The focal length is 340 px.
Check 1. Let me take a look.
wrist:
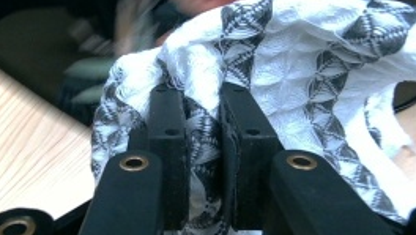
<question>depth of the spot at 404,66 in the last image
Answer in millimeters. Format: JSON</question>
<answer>{"result_mm": 108}</answer>
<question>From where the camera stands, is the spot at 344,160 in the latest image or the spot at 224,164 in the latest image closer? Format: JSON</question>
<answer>{"result": "spot at 224,164 in the latest image"}</answer>
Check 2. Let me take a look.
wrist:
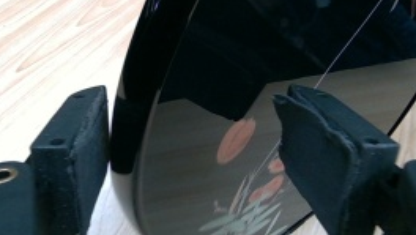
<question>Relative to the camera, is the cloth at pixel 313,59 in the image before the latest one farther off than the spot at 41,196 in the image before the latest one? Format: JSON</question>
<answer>{"result": false}</answer>
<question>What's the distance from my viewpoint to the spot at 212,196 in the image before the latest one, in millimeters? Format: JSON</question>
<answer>{"result_mm": 96}</answer>
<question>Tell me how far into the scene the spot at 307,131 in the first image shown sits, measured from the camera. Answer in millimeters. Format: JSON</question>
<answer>{"result_mm": 122}</answer>
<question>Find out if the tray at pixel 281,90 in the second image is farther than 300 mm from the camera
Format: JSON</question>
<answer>{"result": false}</answer>
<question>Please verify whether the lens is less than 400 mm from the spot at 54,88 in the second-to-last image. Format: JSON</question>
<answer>{"result": true}</answer>
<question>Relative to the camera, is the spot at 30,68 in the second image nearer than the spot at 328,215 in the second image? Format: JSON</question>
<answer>{"result": false}</answer>
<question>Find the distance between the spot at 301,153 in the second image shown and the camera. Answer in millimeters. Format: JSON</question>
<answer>{"result_mm": 95}</answer>
